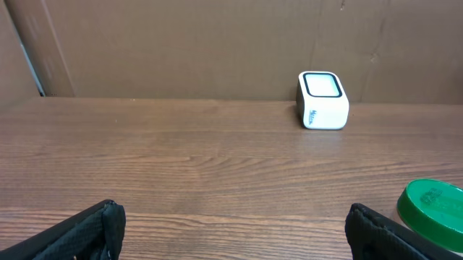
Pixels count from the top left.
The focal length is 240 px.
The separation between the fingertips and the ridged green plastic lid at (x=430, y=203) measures 21.9 centimetres.
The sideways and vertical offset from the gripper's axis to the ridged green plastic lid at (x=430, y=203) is 18.2 centimetres right and 8.1 centimetres down.
